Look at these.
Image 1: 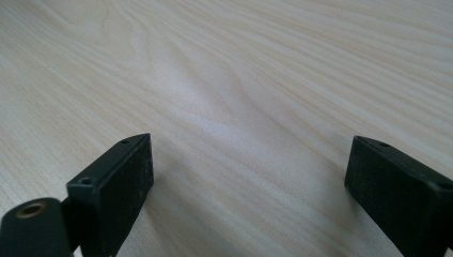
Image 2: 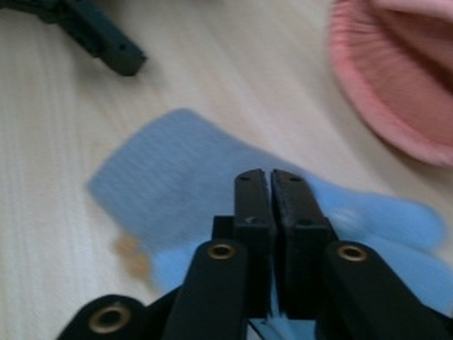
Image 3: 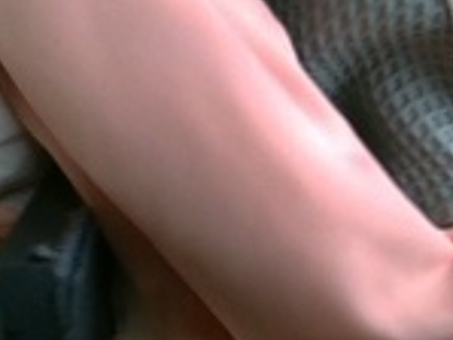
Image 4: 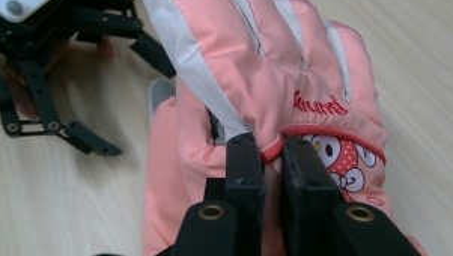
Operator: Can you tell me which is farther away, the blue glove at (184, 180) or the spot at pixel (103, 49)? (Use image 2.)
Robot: The spot at pixel (103, 49).
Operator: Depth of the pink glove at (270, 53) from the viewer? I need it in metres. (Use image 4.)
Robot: 0.114 m.
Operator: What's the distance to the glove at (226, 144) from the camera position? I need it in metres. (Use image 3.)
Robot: 0.064 m.
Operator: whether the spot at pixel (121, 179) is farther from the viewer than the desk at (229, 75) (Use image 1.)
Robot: No.
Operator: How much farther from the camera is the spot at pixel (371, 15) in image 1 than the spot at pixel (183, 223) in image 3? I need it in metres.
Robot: 0.087 m.
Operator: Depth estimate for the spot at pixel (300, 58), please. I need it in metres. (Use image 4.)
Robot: 0.132 m.
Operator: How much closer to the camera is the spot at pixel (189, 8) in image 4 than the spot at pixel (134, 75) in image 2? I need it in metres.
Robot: 0.081 m.
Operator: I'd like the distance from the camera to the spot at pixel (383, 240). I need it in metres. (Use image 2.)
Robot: 0.114 m.
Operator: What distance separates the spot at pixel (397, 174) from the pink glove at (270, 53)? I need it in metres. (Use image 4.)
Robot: 0.161 m.
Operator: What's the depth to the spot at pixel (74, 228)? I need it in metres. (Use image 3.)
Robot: 0.069 m.
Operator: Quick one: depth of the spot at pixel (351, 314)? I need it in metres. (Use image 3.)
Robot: 0.069 m.
